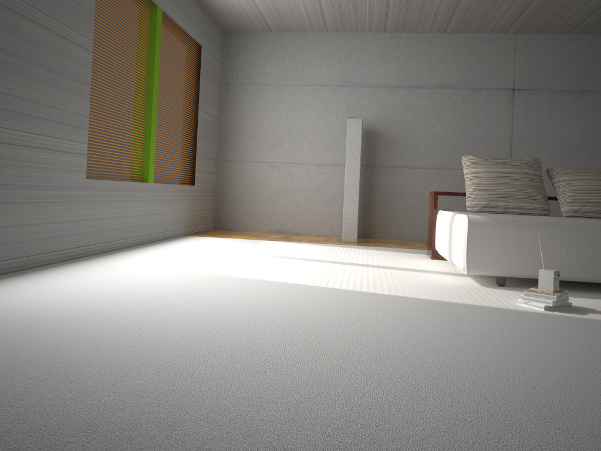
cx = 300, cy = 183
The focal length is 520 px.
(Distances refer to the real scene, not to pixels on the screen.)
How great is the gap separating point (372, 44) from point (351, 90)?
769mm

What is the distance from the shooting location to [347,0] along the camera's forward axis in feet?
22.0

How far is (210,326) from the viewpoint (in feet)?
7.83

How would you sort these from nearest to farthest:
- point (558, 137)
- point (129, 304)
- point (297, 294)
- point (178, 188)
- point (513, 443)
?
point (513, 443)
point (129, 304)
point (297, 294)
point (178, 188)
point (558, 137)

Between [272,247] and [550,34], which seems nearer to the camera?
[272,247]

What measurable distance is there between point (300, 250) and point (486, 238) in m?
2.35

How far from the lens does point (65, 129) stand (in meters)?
4.04

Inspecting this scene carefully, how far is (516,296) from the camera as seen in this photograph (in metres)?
3.50

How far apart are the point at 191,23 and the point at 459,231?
4.50m

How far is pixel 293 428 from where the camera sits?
139cm

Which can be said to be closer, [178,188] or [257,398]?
[257,398]

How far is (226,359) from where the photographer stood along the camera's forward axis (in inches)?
75.8

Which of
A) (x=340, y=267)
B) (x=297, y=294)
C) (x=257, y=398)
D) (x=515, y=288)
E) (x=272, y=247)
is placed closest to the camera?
(x=257, y=398)

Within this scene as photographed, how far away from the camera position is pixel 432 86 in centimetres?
783

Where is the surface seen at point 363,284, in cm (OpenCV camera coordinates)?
(45, 72, 370)

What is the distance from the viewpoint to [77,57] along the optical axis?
4171 mm

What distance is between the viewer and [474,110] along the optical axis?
305 inches

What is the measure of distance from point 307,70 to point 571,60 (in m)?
3.89

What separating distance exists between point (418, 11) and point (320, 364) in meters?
6.06

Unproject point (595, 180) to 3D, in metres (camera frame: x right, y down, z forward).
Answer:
(2.87, -0.03, 5.05)

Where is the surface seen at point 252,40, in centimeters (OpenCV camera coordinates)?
(-76, -226, 820)

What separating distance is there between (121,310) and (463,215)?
2.64 m
